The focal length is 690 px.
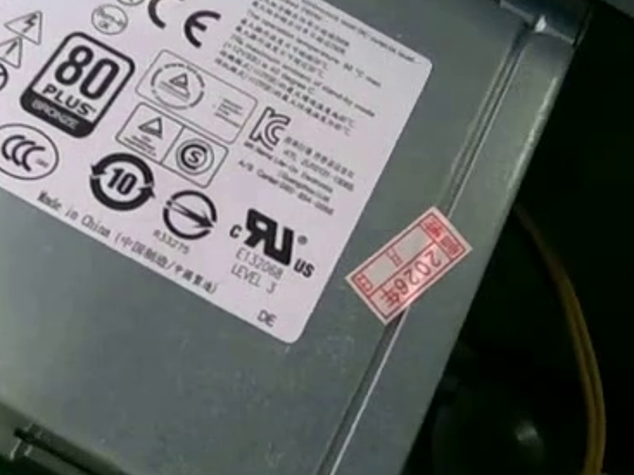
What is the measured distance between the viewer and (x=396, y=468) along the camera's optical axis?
71 mm

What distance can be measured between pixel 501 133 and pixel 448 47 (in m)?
0.01

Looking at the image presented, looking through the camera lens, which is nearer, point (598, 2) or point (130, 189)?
point (130, 189)

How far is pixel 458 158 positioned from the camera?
88 millimetres

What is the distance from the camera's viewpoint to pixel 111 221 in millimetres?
73

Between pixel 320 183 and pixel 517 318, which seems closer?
pixel 320 183

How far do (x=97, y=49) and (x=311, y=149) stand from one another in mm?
28

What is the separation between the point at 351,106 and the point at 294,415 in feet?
0.13

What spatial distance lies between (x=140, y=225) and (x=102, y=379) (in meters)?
0.02

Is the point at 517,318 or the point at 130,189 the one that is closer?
the point at 130,189

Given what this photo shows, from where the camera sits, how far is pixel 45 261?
0.228 ft

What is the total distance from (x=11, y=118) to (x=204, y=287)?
29 millimetres

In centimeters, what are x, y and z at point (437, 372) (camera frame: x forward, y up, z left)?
(7.7, -1.5, -1.3)

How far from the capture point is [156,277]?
0.07 meters

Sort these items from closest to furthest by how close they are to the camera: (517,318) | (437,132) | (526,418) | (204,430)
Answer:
(204,430) → (437,132) → (517,318) → (526,418)

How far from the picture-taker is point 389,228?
8.2cm

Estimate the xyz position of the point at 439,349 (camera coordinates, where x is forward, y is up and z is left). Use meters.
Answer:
(0.078, -0.013, -0.014)

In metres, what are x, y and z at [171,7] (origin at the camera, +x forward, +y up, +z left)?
(0.085, 0.028, 0.018)

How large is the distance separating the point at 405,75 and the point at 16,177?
0.05 meters

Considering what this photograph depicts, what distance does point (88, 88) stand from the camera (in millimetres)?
78

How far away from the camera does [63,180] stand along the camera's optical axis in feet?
0.24

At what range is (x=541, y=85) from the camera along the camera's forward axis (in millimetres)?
96

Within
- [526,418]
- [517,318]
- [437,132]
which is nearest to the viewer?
[437,132]
